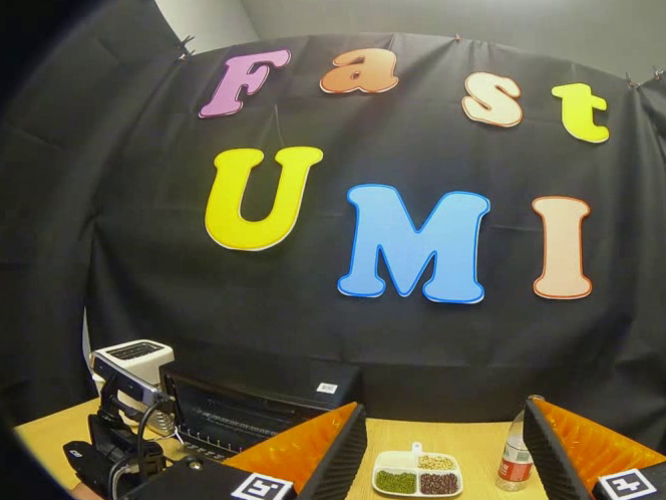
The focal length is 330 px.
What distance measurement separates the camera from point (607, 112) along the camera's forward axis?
0.65 m

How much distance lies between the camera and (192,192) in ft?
2.78

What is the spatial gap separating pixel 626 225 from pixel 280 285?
2.946ft

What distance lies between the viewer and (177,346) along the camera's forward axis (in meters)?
0.80

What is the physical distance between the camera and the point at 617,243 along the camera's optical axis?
0.56 metres

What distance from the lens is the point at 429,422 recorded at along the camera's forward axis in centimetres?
61.9

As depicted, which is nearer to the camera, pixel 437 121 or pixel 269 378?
pixel 269 378

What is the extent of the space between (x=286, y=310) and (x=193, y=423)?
1.178ft

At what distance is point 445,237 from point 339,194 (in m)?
0.27

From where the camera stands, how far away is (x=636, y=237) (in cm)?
55.0

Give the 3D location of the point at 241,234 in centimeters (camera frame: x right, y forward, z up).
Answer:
(-23.3, 78.1, 4.6)

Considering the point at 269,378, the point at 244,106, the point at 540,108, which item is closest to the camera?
the point at 269,378

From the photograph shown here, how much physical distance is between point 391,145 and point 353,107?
7.20 inches

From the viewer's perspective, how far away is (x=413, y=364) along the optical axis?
24.92 inches

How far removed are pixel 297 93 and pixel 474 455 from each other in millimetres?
1124

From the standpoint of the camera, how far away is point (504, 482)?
335 millimetres

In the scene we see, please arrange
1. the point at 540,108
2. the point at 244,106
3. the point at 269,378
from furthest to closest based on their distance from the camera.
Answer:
1. the point at 244,106
2. the point at 540,108
3. the point at 269,378

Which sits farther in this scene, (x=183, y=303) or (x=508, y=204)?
(x=183, y=303)

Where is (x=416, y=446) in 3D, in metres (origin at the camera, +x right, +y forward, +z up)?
(0.137, 0.525, -0.454)

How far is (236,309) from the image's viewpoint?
2.481 ft

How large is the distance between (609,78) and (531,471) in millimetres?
1380

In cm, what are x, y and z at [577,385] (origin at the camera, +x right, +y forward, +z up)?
(55.0, 52.4, -36.8)

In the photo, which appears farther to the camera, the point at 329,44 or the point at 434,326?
the point at 329,44
